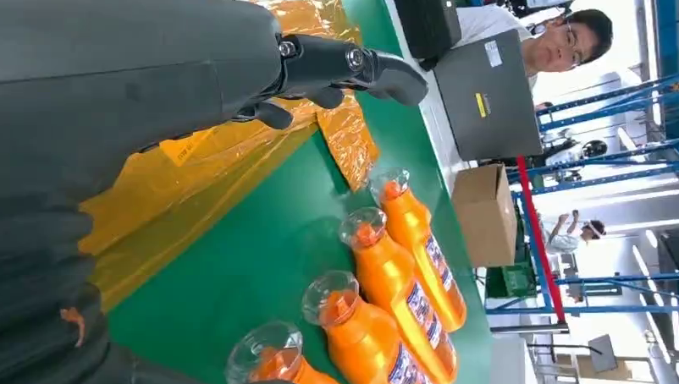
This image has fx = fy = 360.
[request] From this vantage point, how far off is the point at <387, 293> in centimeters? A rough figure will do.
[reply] 40 centimeters from the camera.
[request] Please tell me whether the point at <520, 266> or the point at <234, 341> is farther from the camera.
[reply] That would be the point at <520, 266>.
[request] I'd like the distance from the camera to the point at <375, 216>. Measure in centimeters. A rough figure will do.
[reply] Roughly 42 centimeters from the viewpoint.
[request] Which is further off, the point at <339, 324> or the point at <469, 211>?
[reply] The farther one is the point at <469, 211>.
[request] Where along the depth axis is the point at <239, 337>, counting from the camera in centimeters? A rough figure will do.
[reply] The depth is 28 centimeters.
